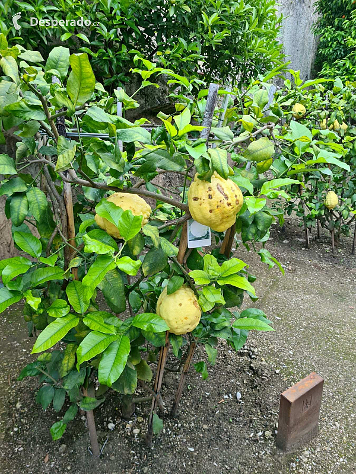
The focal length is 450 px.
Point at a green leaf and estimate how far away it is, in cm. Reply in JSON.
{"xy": [80, 79], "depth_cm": 98.2}
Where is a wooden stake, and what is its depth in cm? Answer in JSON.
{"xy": [158, 387], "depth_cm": 151.8}
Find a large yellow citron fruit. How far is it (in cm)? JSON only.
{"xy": [215, 202], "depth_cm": 106.8}
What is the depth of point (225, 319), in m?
1.436
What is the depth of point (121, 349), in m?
1.127
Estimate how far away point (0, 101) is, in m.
1.028
